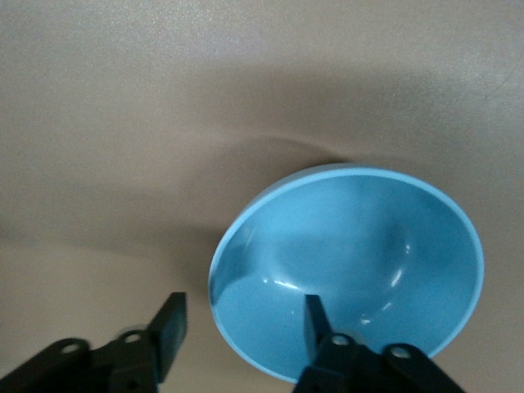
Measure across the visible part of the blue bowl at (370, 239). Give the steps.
Real span ≈ 13.0 cm
Edge pixels: (210, 292), (479, 241)
Span in the image = √((479 - 210)² + (292 - 241)²) = 274 px
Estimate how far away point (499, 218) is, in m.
0.201
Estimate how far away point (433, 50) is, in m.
0.163
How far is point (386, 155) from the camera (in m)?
0.186
